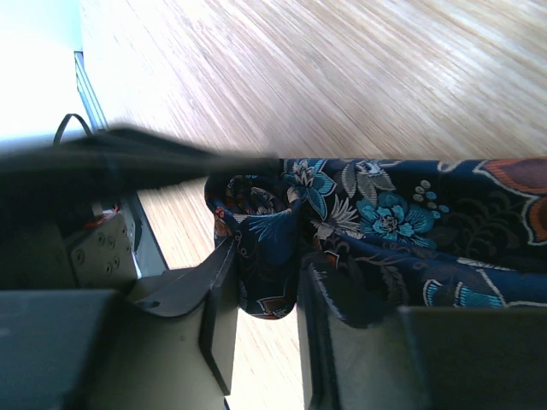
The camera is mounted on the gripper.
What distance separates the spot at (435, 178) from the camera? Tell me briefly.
I'd estimate 9.2 cm.
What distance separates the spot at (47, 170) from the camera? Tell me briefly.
I'd estimate 8.9 cm.
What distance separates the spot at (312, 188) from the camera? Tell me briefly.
I'd estimate 13.0 cm.
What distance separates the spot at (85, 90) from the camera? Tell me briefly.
I'd estimate 58.1 cm.
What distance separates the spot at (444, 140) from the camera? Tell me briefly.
I'd estimate 9.9 cm.
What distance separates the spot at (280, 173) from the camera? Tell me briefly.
I'd estimate 14.7 cm.
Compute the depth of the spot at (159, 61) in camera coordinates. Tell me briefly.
About 27.7 cm from the camera.
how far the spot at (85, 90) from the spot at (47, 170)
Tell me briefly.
Best guess: 59.4 cm.
